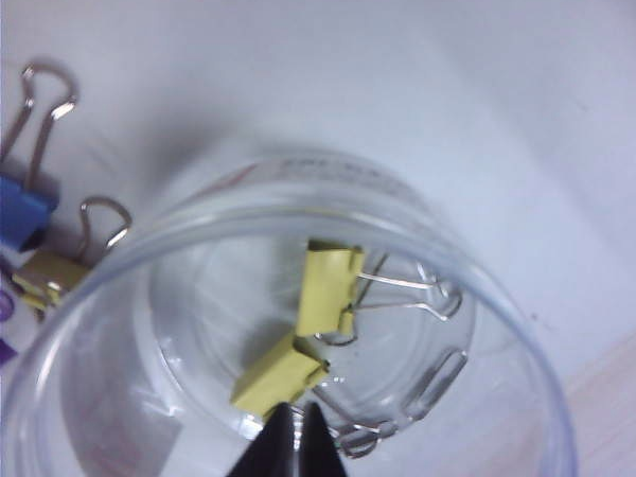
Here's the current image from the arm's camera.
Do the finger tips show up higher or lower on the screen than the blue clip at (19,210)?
Lower.
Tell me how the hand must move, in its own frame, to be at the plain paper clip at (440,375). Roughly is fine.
4cm right, 3cm down, 4cm forward.
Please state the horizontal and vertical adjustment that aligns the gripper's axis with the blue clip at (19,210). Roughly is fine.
8cm left, 2cm up.
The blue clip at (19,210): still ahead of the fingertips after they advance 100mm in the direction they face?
No.
